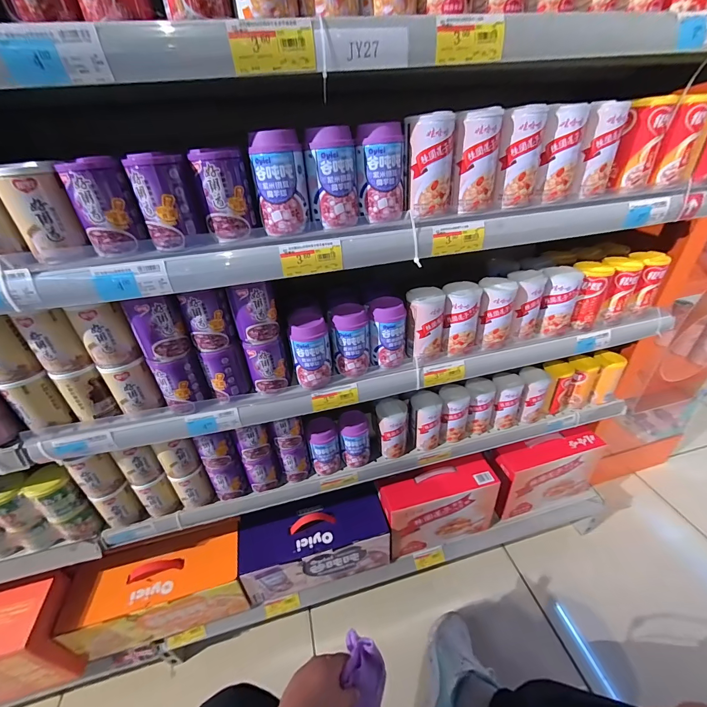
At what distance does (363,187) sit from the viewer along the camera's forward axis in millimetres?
446

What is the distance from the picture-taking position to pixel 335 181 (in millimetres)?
423

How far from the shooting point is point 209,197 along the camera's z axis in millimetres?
395

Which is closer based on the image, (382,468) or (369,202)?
(369,202)

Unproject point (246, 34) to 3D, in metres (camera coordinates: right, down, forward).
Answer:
(-0.100, -0.300, 0.317)

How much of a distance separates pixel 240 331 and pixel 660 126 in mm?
674

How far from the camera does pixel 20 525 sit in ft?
1.86

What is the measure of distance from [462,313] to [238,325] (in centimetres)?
36.1

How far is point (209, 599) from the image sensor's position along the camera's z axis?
71.2 cm

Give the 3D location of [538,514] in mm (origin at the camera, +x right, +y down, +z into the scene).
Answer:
(510, 444, 931)

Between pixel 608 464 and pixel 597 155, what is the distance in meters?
1.11

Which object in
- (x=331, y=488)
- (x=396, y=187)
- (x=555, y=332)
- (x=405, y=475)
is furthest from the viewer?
(x=405, y=475)

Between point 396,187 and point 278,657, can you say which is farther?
point 278,657

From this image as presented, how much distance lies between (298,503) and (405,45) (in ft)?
2.81

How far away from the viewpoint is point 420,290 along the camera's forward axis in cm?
58.3

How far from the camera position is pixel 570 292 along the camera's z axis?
59.5 centimetres

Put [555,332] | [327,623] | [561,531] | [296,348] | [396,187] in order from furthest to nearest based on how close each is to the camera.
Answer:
[561,531], [327,623], [555,332], [296,348], [396,187]

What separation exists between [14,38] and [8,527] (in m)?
0.69

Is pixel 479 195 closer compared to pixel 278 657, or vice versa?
pixel 479 195

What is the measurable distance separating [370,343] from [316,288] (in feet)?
0.45

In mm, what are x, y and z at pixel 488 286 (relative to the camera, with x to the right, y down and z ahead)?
(232, -116, 579)

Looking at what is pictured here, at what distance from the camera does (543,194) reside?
19.52 inches

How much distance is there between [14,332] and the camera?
0.44 m
